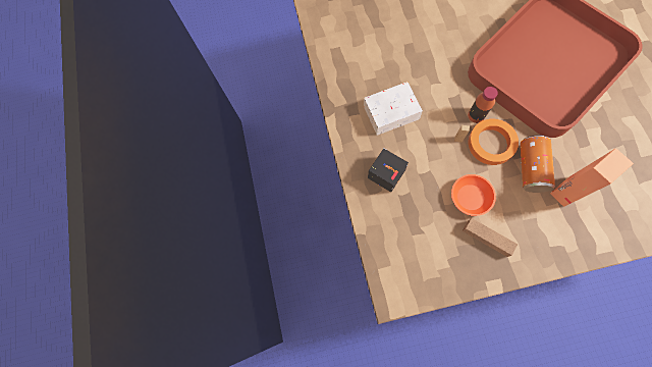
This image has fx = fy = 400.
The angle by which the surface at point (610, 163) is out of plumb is 90 degrees.
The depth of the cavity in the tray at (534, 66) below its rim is 43 mm.
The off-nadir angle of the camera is 18 degrees.
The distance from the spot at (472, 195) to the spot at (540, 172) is 154 mm.
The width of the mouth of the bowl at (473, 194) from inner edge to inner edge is 93 mm.
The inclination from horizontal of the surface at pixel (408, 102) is 0 degrees.
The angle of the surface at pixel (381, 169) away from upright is 89 degrees.
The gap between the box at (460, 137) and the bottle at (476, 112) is 52 mm.
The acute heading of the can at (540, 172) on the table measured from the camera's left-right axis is 85 degrees.
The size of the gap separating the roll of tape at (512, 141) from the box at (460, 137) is 15 mm.
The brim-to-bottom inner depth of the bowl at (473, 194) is 23 mm.
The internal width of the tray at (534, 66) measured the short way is 280 mm.
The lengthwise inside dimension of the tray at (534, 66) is 339 mm.
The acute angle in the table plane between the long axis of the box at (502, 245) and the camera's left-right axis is 33 degrees.
